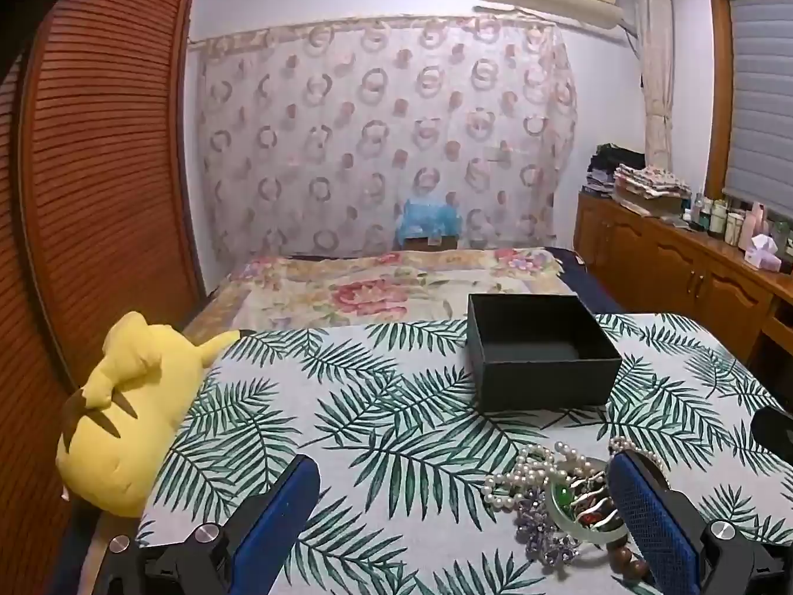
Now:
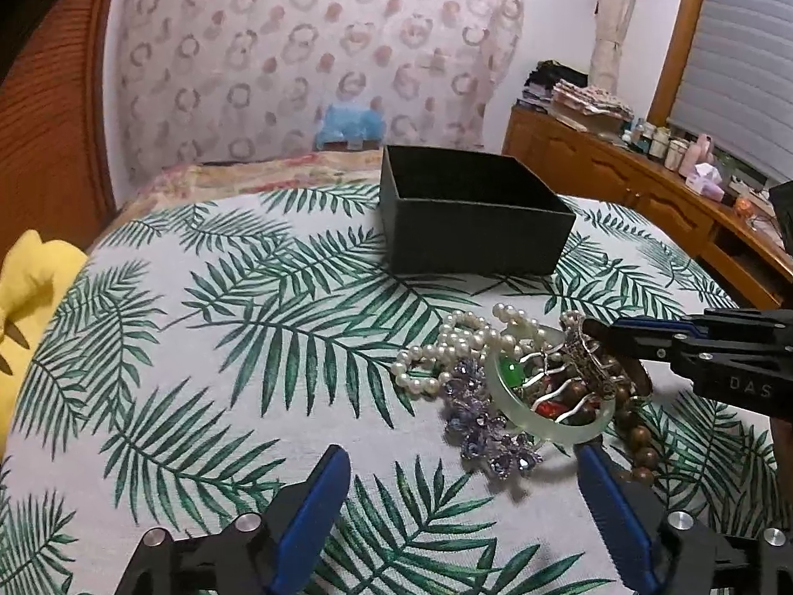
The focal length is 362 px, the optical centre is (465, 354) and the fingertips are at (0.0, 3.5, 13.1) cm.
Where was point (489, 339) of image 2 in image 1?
[549, 473]
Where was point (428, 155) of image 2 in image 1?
[504, 303]
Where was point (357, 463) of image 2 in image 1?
[456, 553]
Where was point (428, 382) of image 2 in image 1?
[507, 500]
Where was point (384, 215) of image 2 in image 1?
[472, 356]
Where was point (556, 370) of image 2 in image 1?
[597, 491]
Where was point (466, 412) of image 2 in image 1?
[531, 522]
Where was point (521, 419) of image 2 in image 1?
[567, 528]
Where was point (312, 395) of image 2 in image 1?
[425, 507]
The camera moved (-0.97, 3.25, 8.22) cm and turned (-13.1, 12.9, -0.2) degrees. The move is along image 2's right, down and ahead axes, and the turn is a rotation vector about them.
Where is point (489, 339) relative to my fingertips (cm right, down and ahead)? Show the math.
Same point in image 1: (549, 473)
Lens distortion: too large to triangulate
Estimated depth: about 17.0 cm
Right of the camera = (x - centre x) * depth / focal length = (489 - 465) * 17.0 / 362 = 1.1 cm
Down from the camera = (y - centre y) * depth / focal length = (339 - 354) * 17.0 / 362 = -0.7 cm
Offset = (right, down, depth) - fingertips = (1.1, -0.7, 17.0) - (0.0, 3.5, 13.1) = (1.1, -4.2, 3.9) cm
Would the fingertips close on that exact spot? no
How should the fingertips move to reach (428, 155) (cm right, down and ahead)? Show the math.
Same point in image 1: (504, 303)
Lens distortion: too large to triangulate
Estimated depth: about 28.9 cm
Right of the camera: about -3.3 cm
Down from the camera: about -18.0 cm
Offset = (right, down, depth) - fingertips = (-3.3, -18.0, 28.9) - (0.0, 3.5, 13.1) = (-3.3, -21.5, 15.8) cm
Would the fingertips close on that exact spot? no
